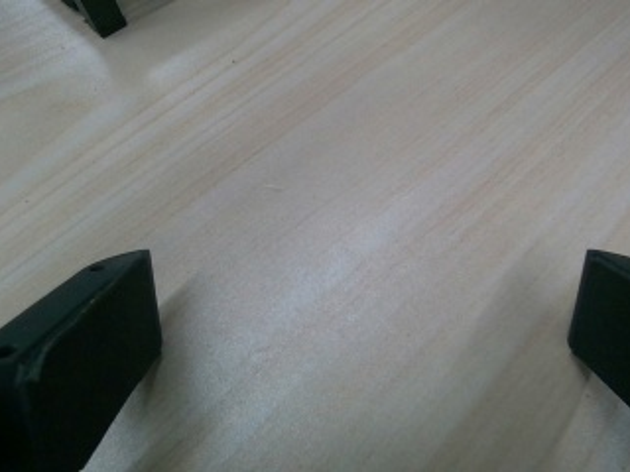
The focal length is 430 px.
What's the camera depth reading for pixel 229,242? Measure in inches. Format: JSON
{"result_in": 5.0}
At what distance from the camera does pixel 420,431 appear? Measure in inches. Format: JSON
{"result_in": 4.1}
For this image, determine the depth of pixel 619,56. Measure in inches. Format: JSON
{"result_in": 6.4}
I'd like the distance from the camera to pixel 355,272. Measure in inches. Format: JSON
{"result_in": 4.8}
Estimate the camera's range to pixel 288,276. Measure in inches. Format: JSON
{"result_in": 4.8}
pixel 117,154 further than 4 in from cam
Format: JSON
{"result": true}
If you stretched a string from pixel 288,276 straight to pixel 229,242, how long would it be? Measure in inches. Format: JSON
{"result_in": 0.8}
